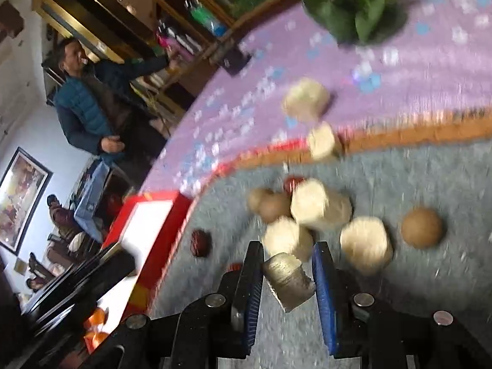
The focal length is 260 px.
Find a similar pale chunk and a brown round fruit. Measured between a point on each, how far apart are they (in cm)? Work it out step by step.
Similar pale chunk: pixel (317, 207), depth ≈ 14.4 cm
Brown round fruit: pixel (421, 226), depth ≈ 10.6 cm
Offset across the image ≈ 4.4 cm
Depth offset = 14.4 − 10.6 = 3.8 cm
Distance = √(offset across the image² + depth offset²) = √(4.4² + 3.8²) = 5.8 cm
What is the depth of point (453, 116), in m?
0.133
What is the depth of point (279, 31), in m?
0.524
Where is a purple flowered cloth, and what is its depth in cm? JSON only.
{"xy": [463, 51], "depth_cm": 16.2}
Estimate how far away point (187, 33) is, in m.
1.516
